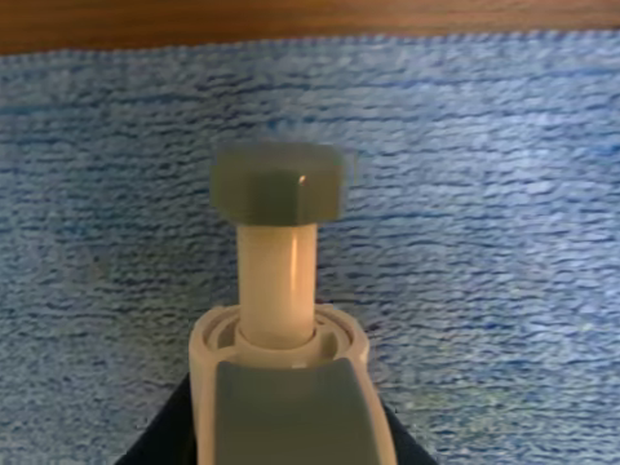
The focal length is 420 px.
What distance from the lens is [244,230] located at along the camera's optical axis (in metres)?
0.072

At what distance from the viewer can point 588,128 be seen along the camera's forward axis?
3.90 inches

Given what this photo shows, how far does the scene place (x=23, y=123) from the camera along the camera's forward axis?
9.4 centimetres

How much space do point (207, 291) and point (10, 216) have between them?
0.179 feet

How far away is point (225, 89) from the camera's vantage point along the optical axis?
9.4 cm

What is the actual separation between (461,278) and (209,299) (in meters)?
0.064

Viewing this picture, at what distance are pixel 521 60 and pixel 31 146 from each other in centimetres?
11.5

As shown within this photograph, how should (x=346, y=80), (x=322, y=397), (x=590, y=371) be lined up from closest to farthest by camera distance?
(x=322, y=397)
(x=346, y=80)
(x=590, y=371)

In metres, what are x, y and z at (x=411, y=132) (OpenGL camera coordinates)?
(0.023, 0.023, -0.098)

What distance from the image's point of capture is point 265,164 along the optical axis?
6.8 centimetres

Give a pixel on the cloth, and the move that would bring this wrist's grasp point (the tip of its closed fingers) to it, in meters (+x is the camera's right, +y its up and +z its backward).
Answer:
[530,194], offset (0.061, 0.045, -0.007)

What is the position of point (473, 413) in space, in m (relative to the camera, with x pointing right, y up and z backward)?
(0.044, -0.049, -0.119)

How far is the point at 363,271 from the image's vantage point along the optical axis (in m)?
0.107

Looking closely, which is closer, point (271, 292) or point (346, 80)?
point (271, 292)

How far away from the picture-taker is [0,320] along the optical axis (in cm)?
10.8

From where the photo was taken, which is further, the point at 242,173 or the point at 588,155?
the point at 588,155

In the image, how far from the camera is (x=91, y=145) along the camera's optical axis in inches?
3.79

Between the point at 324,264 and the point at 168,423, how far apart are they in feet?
0.173
